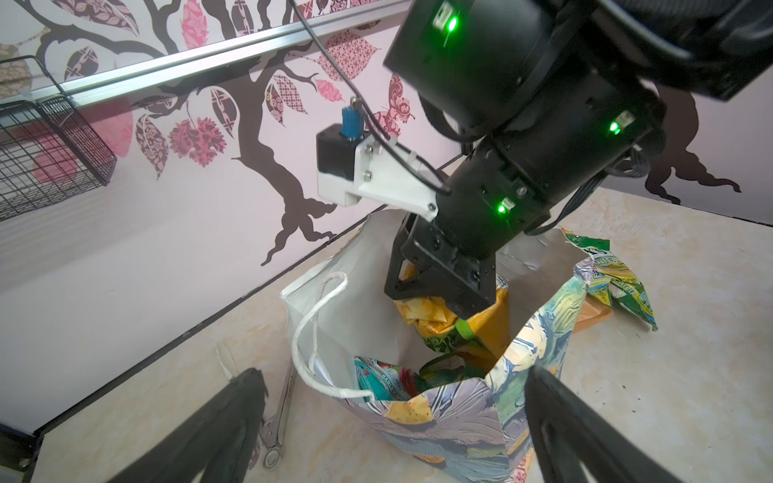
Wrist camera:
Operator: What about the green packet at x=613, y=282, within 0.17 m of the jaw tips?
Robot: No.
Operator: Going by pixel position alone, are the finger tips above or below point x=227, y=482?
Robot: Above.
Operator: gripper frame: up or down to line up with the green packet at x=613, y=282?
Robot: Down.
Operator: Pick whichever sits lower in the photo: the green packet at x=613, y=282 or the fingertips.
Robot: The fingertips.
